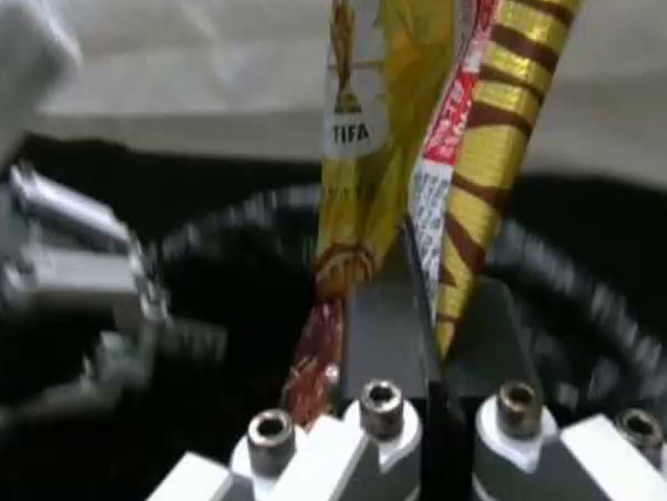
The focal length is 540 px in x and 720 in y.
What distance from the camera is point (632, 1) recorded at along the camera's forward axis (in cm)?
28.7

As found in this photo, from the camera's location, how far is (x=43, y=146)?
1.687ft

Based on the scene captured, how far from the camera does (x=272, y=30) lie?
0.390m

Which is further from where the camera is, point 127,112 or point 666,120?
point 127,112

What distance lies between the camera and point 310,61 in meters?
0.387

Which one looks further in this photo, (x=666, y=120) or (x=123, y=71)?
(x=123, y=71)

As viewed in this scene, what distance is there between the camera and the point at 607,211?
1.266ft

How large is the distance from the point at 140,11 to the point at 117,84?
0.181 ft

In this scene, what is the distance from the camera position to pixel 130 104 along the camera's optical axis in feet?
1.477

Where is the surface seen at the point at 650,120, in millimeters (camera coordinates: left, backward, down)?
(-200, -327, -62)

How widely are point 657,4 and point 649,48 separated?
2.0 centimetres

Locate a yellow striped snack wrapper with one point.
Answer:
[444, 128]

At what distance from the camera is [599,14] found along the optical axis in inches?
11.67

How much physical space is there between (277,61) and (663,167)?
273 millimetres

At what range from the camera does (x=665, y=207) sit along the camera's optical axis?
37.2 centimetres

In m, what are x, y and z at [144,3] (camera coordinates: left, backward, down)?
(0.136, -0.410, -0.134)
